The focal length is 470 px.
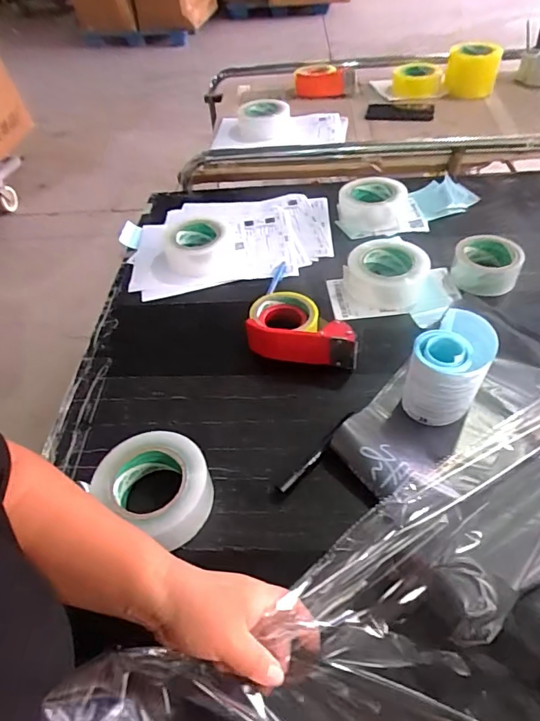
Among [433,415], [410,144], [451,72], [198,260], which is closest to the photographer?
[433,415]

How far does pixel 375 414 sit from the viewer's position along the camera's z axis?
0.60 meters

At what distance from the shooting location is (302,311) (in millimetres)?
695

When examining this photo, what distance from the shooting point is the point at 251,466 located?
567 mm

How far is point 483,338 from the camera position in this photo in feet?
1.79

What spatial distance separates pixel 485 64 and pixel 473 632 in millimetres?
1300

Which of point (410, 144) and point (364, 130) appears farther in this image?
point (364, 130)

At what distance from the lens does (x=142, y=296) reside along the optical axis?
32.20 inches

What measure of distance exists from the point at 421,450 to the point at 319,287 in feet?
1.14

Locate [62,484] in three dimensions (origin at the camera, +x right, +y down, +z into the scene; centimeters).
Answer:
(-18.4, 10.9, 41.5)

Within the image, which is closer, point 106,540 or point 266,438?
point 106,540

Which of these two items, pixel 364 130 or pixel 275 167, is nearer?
pixel 275 167

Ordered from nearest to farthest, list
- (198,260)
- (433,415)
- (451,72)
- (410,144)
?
(433,415), (198,260), (410,144), (451,72)

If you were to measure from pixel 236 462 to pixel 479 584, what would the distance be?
0.29m

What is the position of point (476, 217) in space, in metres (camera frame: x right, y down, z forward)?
(0.401, -0.277, 0.908)

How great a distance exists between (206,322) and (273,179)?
0.51 m

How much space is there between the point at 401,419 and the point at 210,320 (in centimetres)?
34.1

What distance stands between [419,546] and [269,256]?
0.61 m

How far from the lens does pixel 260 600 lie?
14.95 inches

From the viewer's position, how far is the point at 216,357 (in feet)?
2.28

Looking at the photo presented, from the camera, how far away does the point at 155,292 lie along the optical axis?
821 millimetres

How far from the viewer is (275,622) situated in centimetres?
39.0

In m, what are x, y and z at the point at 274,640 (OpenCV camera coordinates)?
(0.004, 0.228, 0.383)
